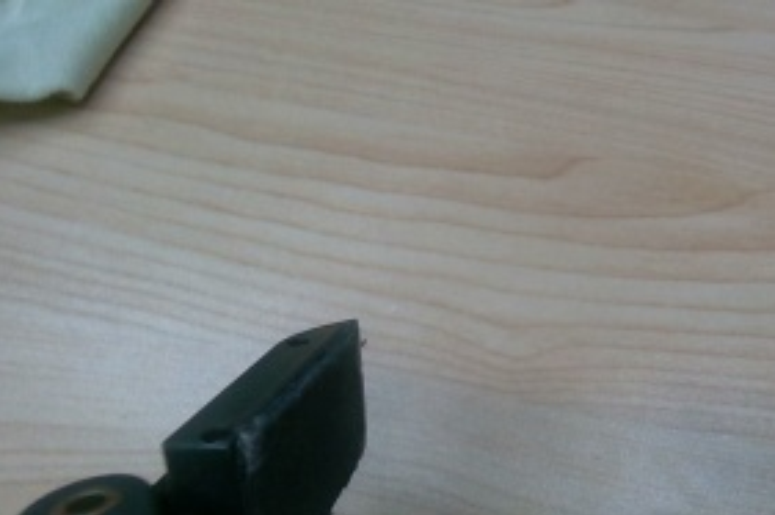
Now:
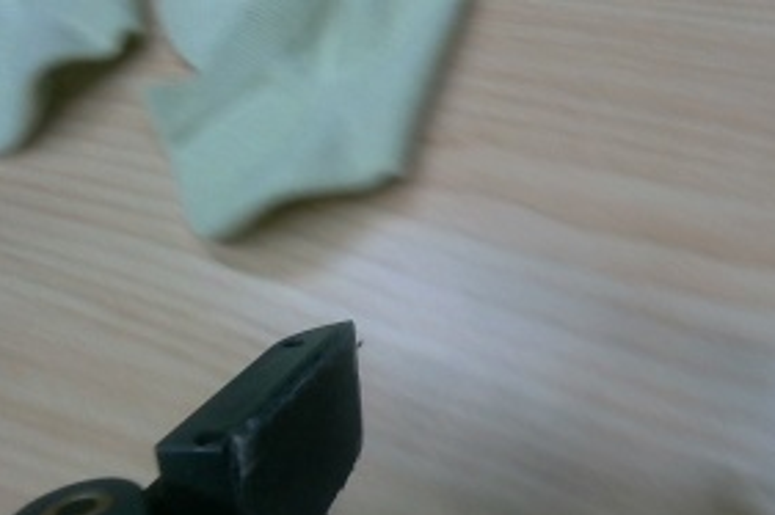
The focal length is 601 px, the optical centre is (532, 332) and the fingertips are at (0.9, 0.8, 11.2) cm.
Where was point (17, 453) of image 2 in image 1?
out of view
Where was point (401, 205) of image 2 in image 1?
[77, 124]
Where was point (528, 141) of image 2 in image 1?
[215, 80]
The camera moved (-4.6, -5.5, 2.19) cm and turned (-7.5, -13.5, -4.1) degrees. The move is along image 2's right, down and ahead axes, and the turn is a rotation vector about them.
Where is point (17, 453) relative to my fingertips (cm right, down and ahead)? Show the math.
Match in image 1: out of view, so can't triangulate
Depth: about 13.4 cm
Right of the camera = (x - centre x) * depth / focal length = (17 - 532) * 13.4 / 601 = -11.5 cm
Down from the camera = (y - centre y) * depth / focal length = (453 - 332) * 13.4 / 601 = 2.7 cm
From the fingertips = (right, down, depth) - fingertips = (-11.5, 2.7, 13.4) - (0.9, 0.8, 11.2) = (-12.4, 1.9, 2.2) cm
Would the fingertips close on that exact spot? no
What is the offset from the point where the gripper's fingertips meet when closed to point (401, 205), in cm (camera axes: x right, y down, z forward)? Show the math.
Match in image 1: (77, 124)
Lens distortion: small
Corrected for the turn = (77, 124) rotated by (7.5, 13.5, 4.1) degrees = (268, 40)
Parallax in y = 40 - 205 = -165 px
Pixels from centre = 40 - 332 = -292 px
Depth = (focal length * move down - pixels from centre * move ahead) / parallax = (601 * (-5.5) - (-292) * 2.19) / (-165) = (-3305.5 - (-639.48)) / (-165) = -2666.02 / (-165) = 16.2 cm
Right of the camera = (x - centre x) * depth / focal length = (401 - 532) * 16.2 / 601 = -3.5 cm
Down from the camera = (y - centre y) * depth / focal length = (205 - 332) * 16.2 / 601 = -3.4 cm
From the fingertips = (right, down, depth) - fingertips = (-3.5, -3.4, 16.2) - (0.9, 0.8, 11.2) = (-4.4, -4.2, 5.0) cm
Would the fingertips close on that exact spot? no
